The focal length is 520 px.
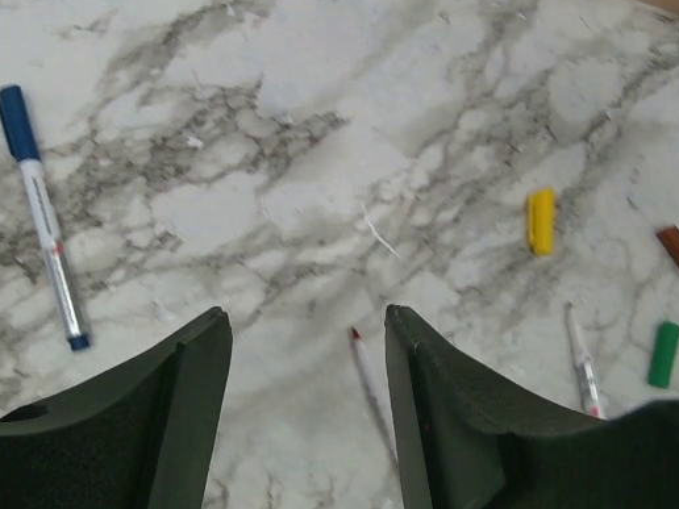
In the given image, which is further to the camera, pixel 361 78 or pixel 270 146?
pixel 361 78

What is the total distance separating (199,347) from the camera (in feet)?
0.369

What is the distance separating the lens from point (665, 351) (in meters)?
0.324

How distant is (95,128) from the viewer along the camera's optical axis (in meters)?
0.277

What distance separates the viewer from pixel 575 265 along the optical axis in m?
0.330

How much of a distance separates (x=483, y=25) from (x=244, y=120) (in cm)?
17.7

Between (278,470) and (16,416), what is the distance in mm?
213

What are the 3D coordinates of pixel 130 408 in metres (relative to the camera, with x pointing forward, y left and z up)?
(0.077, 0.032, -0.023)

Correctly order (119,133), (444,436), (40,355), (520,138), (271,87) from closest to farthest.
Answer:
(444,436), (40,355), (119,133), (271,87), (520,138)

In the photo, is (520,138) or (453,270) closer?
(453,270)

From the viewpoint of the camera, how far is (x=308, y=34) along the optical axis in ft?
1.036

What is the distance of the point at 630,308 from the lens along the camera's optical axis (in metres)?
0.334

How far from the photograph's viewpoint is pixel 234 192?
0.945ft

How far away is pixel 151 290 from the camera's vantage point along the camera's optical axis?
0.269m

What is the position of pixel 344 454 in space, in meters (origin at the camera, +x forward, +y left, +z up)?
(0.277, -0.002, -0.108)

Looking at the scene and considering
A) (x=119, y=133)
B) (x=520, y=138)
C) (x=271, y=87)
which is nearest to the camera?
(x=119, y=133)

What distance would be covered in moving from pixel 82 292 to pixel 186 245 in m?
0.057

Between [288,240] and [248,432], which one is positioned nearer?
[248,432]

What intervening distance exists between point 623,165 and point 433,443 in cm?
33.5

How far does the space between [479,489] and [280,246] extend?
9.29 inches

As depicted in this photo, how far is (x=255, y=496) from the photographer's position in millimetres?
263

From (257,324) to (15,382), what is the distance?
0.121 m

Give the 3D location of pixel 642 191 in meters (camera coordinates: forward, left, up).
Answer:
(0.352, -0.207, 0.043)
